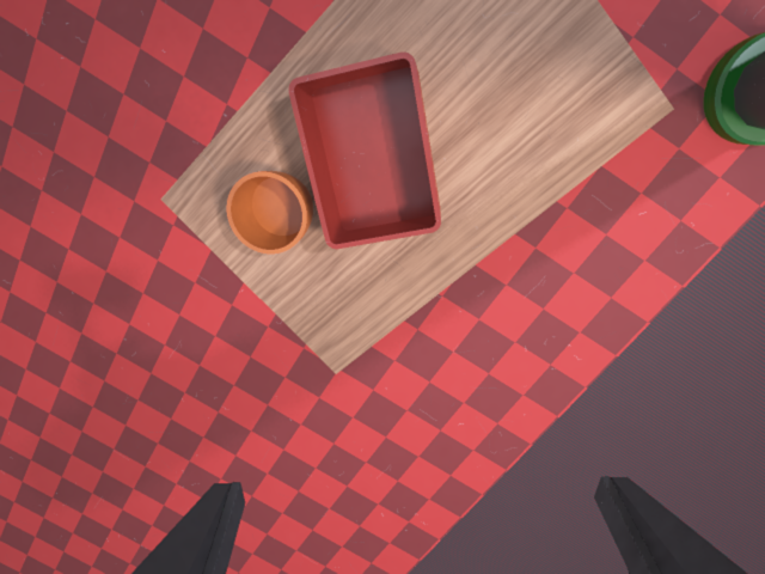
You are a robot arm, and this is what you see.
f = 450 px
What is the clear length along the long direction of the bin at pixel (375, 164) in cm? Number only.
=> 13.7
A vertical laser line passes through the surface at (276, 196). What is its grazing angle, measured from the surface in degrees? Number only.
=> 90
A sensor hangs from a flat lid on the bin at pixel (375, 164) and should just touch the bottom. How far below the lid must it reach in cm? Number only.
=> 5.8
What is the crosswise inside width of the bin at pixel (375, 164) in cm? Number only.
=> 9.7
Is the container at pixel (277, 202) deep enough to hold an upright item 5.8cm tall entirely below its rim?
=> no
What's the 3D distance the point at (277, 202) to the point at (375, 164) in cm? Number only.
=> 10.9
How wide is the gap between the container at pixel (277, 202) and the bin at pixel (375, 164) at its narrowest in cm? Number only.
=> 1.5
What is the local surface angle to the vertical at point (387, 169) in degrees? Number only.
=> 90
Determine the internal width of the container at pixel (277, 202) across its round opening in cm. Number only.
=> 7.0
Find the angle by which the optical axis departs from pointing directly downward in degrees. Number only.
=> 21
